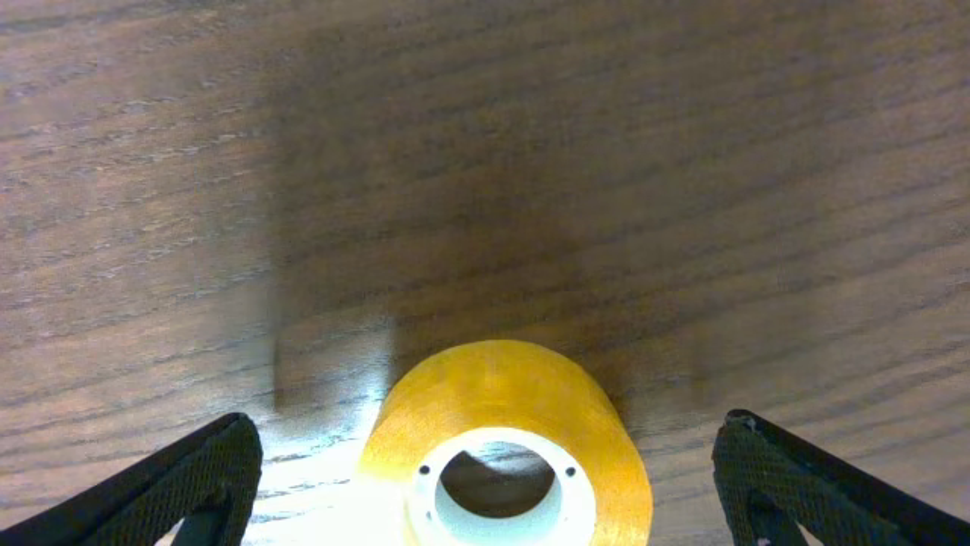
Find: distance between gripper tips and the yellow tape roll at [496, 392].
1.6 cm
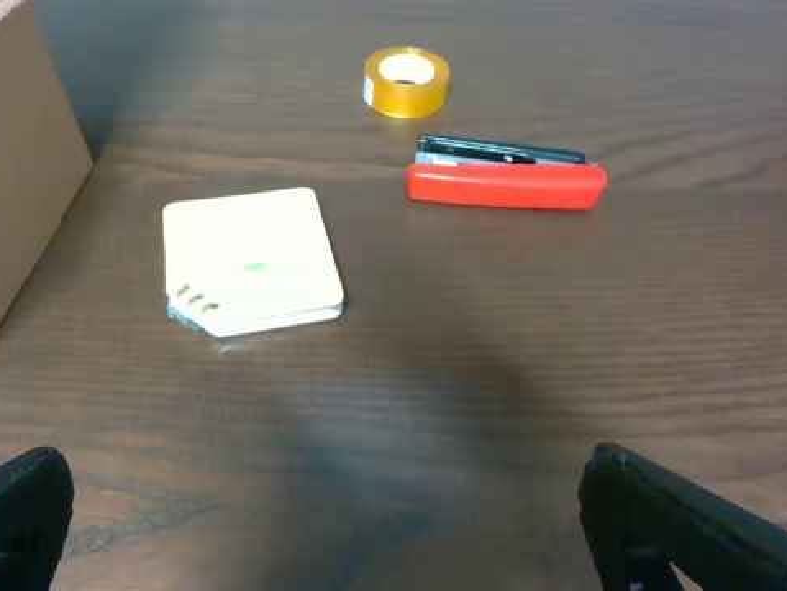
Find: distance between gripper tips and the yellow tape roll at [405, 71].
31.8 cm
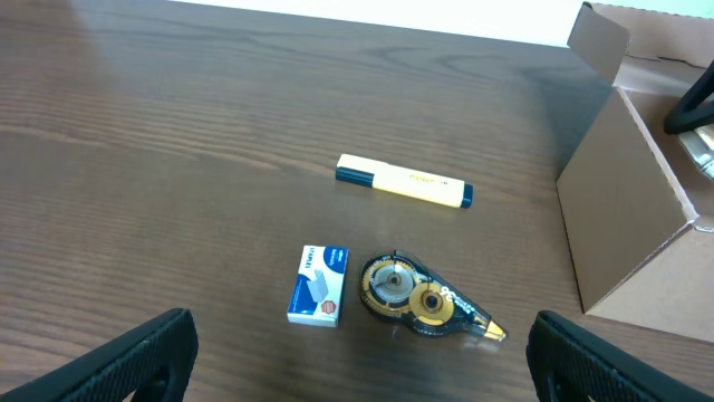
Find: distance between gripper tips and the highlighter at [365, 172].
22.1 cm
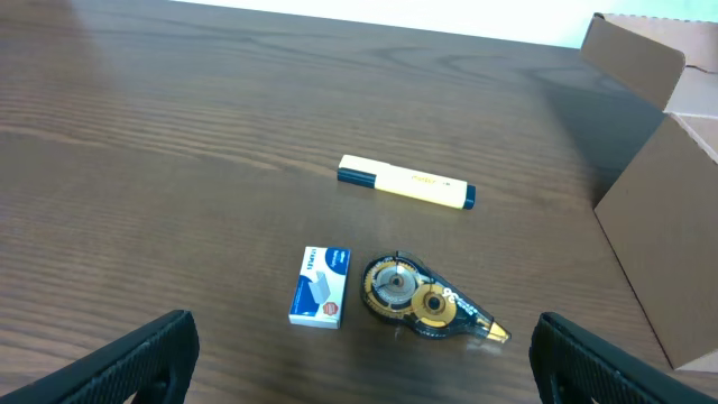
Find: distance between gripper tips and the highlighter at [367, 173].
22.1 cm
